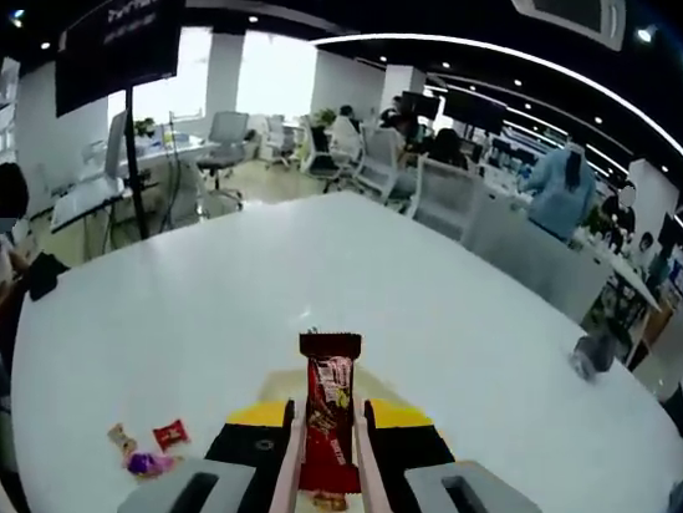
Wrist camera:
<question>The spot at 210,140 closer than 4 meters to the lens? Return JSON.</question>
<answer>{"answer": true}</answer>
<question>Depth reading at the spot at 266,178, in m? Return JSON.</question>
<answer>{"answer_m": 3.59}</answer>
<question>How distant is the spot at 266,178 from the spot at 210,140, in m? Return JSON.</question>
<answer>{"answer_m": 1.15}</answer>
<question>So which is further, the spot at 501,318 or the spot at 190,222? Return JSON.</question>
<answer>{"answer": "spot at 190,222"}</answer>
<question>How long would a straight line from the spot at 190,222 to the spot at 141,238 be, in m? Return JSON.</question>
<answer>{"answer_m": 1.66}</answer>
